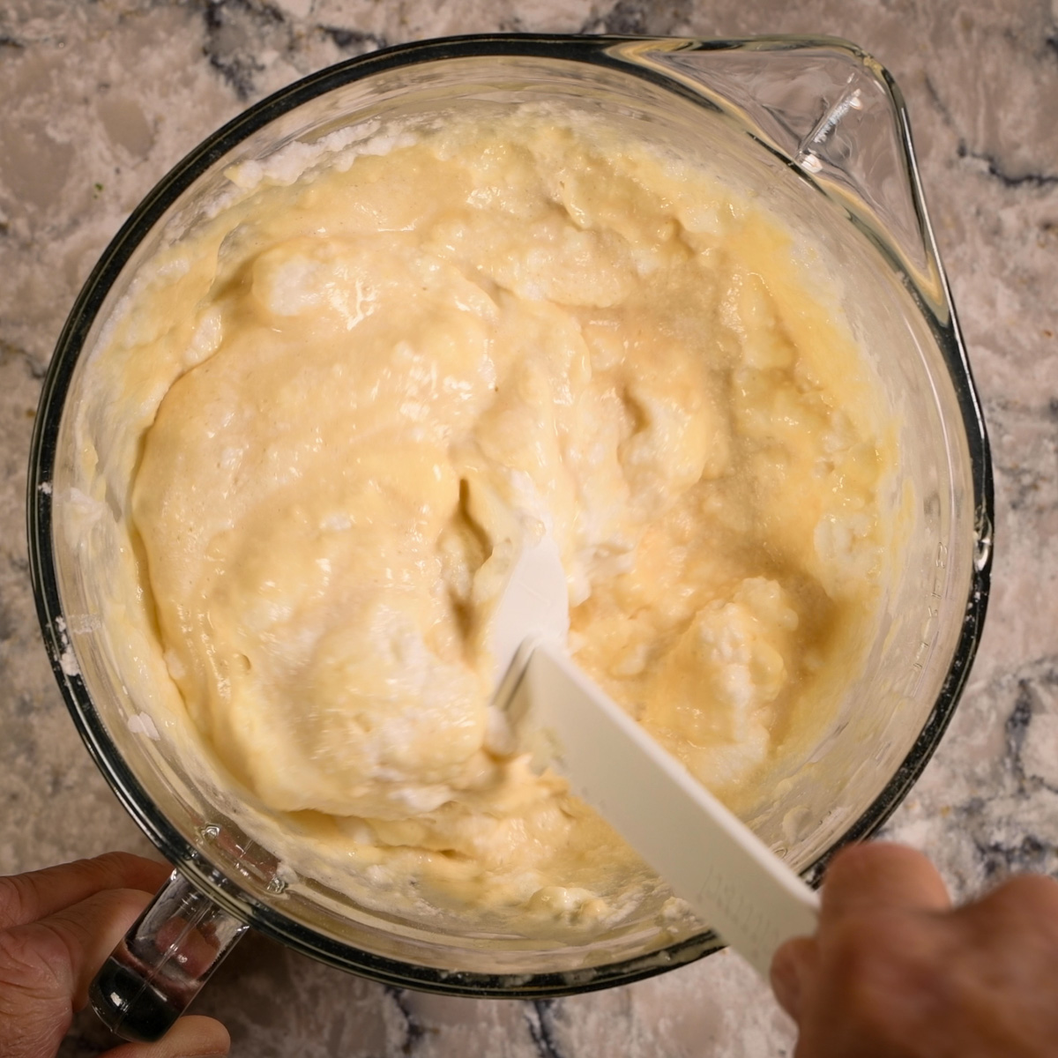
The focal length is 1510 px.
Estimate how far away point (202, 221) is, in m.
0.337
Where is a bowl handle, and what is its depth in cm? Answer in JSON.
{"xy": [162, 962], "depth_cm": 31.7}
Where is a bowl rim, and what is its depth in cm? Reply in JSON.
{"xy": [48, 560], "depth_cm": 31.1}
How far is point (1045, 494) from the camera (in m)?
0.402
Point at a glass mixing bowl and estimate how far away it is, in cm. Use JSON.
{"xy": [895, 317], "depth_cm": 34.7}
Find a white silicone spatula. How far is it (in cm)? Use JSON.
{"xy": [639, 774], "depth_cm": 30.5}
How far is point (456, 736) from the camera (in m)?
0.338
